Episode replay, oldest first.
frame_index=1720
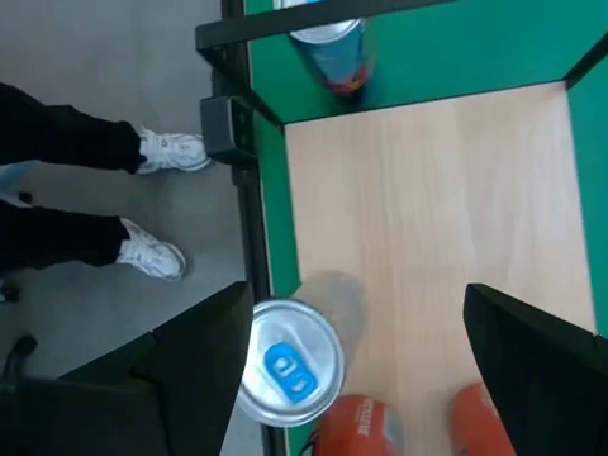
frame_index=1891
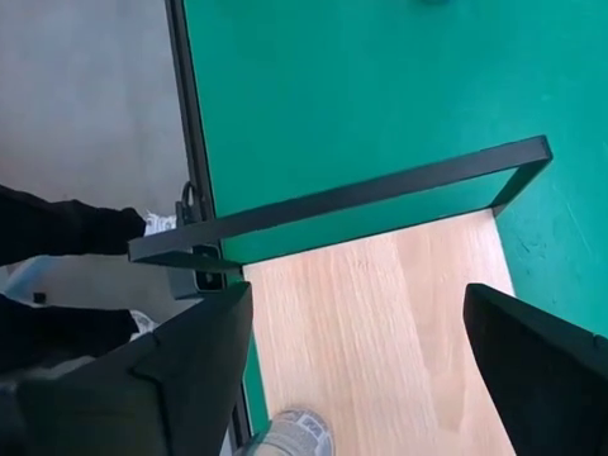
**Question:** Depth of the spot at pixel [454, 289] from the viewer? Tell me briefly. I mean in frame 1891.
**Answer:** 28.9cm.

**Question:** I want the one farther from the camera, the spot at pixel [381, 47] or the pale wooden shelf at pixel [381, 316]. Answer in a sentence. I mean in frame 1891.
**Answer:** I'd go with the spot at pixel [381, 47].

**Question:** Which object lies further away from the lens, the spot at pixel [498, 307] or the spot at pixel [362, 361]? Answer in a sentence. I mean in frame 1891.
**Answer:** The spot at pixel [362, 361] sits farther back.

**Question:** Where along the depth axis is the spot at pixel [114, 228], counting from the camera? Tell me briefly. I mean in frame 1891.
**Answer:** 113.6cm from the camera.

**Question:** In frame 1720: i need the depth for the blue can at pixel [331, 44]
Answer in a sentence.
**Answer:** The blue can at pixel [331, 44] sits about 21.5cm away.

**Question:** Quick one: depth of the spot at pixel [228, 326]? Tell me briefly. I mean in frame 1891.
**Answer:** Around 8.6cm.

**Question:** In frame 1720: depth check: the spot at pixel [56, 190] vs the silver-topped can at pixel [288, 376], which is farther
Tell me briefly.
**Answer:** Farther: the spot at pixel [56, 190]

